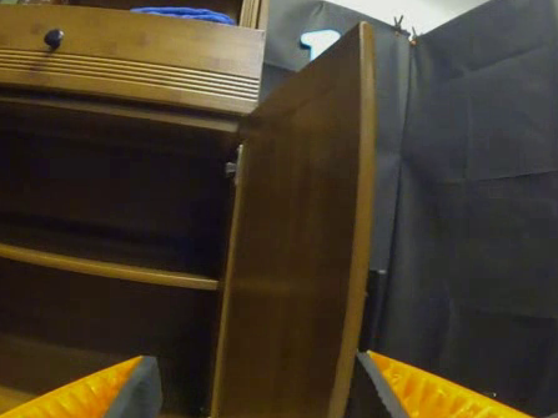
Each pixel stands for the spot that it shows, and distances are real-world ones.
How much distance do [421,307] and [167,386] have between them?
28.76 inches

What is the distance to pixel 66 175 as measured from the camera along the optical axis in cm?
77.9

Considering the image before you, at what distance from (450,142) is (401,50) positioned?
53.5 centimetres

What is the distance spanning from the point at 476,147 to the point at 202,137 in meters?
0.787

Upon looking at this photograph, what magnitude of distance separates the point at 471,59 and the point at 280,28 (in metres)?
0.633

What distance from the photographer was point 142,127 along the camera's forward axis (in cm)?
54.6

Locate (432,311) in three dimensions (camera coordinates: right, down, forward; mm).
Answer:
(432, 330, 1035)

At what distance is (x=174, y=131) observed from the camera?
0.553m

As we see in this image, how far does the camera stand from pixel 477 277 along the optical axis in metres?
0.919

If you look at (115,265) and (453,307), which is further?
(453,307)

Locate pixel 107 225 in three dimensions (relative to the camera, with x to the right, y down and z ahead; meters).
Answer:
(-0.363, 0.044, 0.797)

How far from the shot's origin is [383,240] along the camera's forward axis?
1.248m

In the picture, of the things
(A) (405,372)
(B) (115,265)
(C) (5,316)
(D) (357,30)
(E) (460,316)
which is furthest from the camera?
(E) (460,316)

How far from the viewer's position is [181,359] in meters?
0.845

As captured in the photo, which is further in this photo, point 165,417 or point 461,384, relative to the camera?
point 461,384

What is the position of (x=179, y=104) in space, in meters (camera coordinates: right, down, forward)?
(-0.125, -0.149, 0.475)

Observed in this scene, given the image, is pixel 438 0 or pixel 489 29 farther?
pixel 438 0

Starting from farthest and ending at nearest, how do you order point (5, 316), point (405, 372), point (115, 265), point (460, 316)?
point (460, 316) → point (5, 316) → point (115, 265) → point (405, 372)

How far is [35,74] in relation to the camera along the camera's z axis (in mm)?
422

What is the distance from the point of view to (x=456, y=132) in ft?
3.547

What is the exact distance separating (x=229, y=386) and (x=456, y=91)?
1112 mm

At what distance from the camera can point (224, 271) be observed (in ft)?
1.616

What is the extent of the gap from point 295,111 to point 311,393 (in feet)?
0.831
